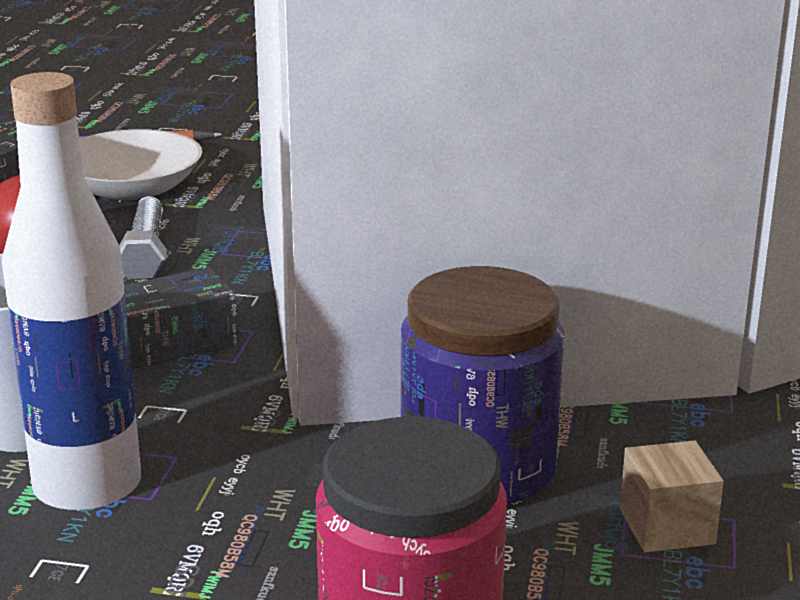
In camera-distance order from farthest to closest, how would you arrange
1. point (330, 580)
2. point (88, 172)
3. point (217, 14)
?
point (217, 14)
point (88, 172)
point (330, 580)

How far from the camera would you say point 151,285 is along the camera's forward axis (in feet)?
3.097

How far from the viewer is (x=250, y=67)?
1480 millimetres

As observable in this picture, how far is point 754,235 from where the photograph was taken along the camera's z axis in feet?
2.778

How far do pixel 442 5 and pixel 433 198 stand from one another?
0.109 metres

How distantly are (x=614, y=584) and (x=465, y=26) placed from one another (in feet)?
0.980

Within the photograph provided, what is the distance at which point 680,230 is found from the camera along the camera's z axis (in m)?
0.838

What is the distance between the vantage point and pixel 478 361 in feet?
2.440

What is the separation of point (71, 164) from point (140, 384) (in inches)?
8.78

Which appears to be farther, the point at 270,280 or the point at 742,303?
the point at 270,280

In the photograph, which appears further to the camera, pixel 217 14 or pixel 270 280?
pixel 217 14

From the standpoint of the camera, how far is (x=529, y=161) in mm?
806

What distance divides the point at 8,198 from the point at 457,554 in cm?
52.2

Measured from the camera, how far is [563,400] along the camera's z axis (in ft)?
2.886

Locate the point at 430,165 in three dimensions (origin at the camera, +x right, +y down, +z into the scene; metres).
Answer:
(0.017, -0.074, 0.799)

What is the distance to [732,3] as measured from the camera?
0.781 metres

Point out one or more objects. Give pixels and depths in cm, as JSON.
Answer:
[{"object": "bolt", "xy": [143, 242], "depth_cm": 102.4}, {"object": "block", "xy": [671, 496], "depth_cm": 73.9}]

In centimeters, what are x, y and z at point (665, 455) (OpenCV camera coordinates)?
(13.9, 8.2, 76.2)
